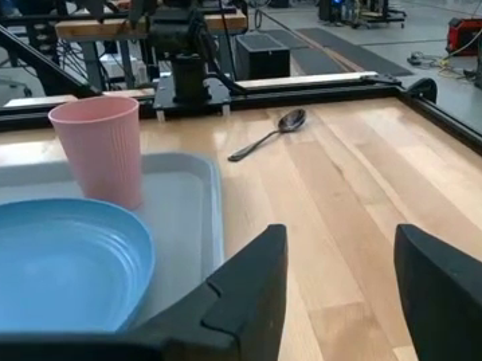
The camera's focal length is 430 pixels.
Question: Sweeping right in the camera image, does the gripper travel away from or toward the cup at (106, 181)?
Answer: Away from.

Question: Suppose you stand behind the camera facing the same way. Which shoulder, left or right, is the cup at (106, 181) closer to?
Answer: Left.

